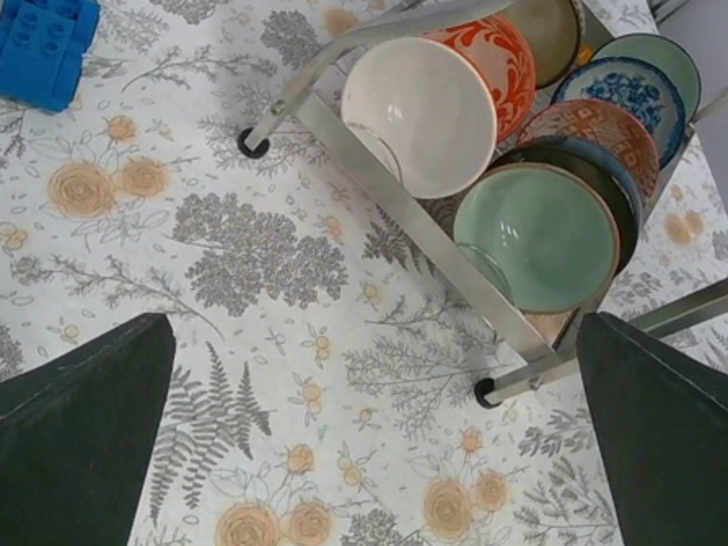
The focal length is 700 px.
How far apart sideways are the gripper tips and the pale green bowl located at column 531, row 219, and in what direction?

To line the gripper up with the pale green bowl located at column 531, row 219, it needs to move 11cm right.

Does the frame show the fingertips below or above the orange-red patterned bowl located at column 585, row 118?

The fingertips appear below the orange-red patterned bowl located at column 585, row 118 in the frame.

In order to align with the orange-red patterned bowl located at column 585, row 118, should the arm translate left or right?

Relative to my fingers, the orange-red patterned bowl located at column 585, row 118 is on my right.

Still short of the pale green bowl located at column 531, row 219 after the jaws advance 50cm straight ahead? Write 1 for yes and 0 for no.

0

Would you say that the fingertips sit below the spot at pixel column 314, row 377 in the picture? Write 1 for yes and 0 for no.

0.

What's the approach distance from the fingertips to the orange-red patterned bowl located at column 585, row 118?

Counting only the direction the gripper points, the orange-red patterned bowl located at column 585, row 118 is ahead of the jaw tips by 33cm.

